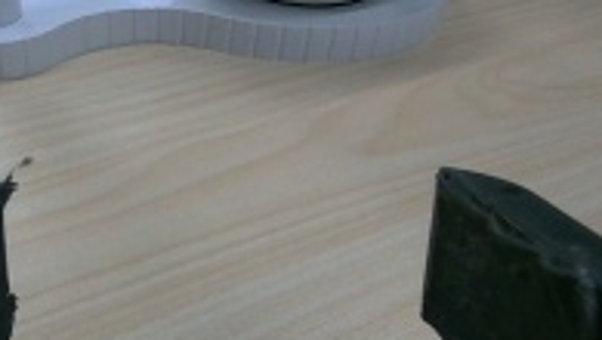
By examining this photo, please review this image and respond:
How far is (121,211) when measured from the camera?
0.190m

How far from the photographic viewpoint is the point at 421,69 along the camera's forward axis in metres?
0.296

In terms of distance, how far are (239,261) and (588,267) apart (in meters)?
0.118

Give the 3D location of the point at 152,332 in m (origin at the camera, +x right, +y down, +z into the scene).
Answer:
(-0.036, 0.039, 0.158)

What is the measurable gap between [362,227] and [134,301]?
0.074 m

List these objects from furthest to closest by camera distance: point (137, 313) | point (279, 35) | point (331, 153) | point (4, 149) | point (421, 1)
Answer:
point (421, 1), point (279, 35), point (331, 153), point (4, 149), point (137, 313)

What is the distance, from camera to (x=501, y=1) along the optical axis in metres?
0.372

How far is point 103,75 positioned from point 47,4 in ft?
0.133

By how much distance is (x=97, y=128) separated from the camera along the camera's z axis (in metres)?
0.222

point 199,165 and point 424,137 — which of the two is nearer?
point 199,165

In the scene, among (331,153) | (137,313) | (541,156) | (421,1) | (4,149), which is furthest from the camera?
(421,1)

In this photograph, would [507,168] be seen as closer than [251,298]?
No

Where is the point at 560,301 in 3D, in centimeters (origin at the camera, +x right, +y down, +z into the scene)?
(2.6, 1.4, 7.5)

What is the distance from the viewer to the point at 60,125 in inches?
8.61

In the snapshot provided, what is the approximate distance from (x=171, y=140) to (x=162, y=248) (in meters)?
0.053

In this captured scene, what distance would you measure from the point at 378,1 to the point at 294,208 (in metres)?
0.136

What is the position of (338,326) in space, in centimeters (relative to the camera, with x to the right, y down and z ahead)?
(0.8, 3.9, 17.3)

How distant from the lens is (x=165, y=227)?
0.620 ft

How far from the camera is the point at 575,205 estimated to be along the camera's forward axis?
234mm

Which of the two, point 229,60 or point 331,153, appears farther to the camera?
point 229,60

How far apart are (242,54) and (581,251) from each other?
0.217 metres

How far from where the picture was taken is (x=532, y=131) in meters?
0.269

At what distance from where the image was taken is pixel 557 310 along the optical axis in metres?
0.076
